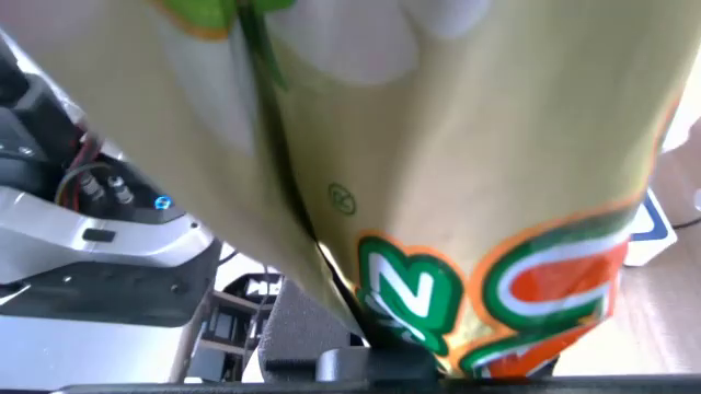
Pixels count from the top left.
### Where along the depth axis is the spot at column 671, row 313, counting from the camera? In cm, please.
39.5

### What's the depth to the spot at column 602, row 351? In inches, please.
14.7

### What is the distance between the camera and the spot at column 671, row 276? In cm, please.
41.9

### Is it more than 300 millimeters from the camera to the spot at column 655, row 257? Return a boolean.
true

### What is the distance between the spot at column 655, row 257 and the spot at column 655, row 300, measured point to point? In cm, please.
5.8

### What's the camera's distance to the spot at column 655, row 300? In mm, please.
404

